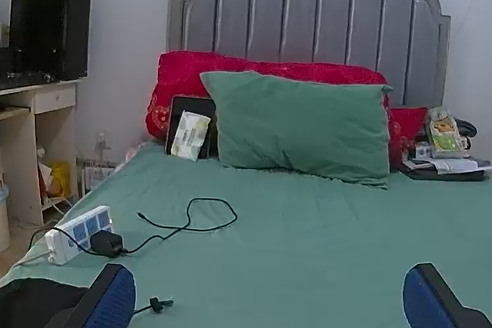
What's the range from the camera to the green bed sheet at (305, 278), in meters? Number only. 0.792
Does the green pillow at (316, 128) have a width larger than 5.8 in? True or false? True
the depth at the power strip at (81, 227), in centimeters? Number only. 78.6
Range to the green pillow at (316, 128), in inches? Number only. 55.0
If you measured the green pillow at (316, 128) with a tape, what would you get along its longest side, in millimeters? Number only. 614
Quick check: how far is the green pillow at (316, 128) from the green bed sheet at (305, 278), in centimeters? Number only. 69.9
